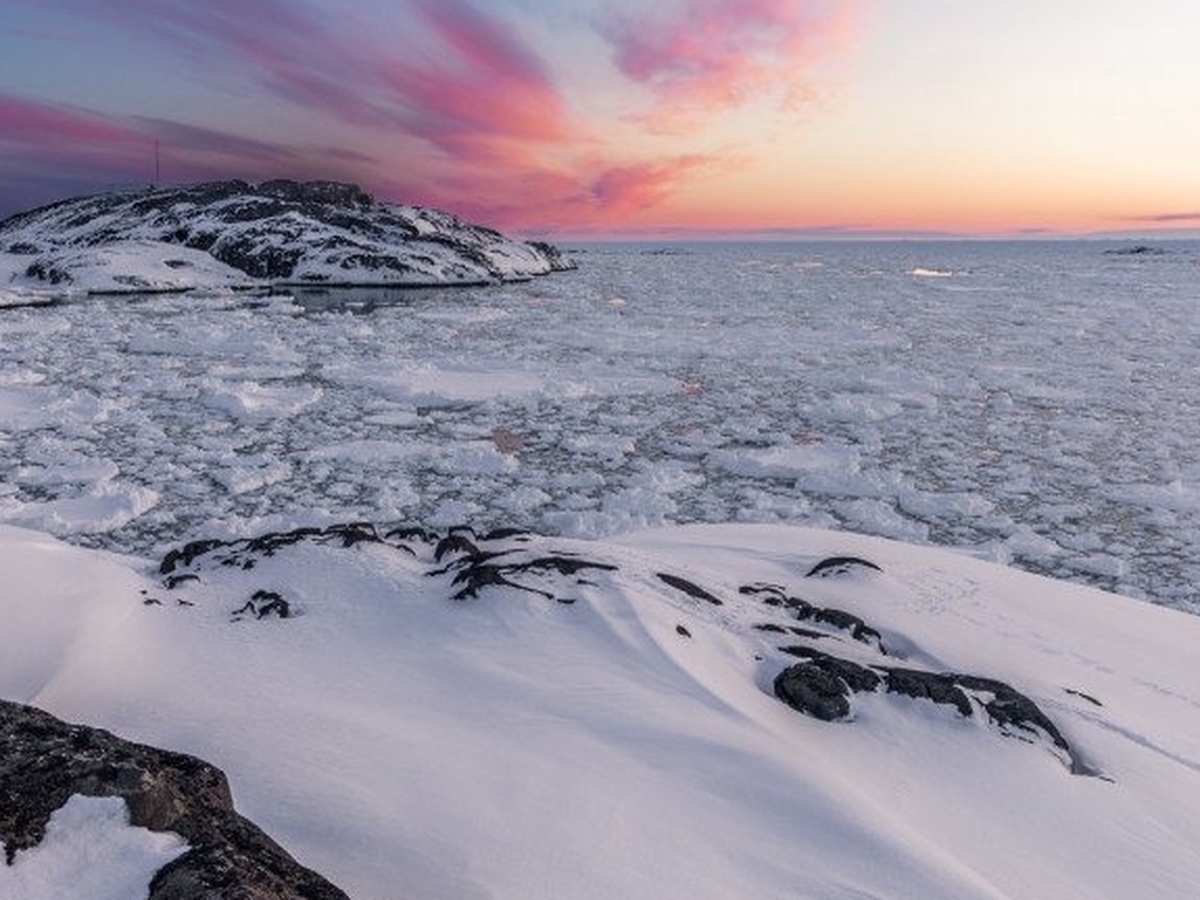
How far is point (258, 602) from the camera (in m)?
4.961
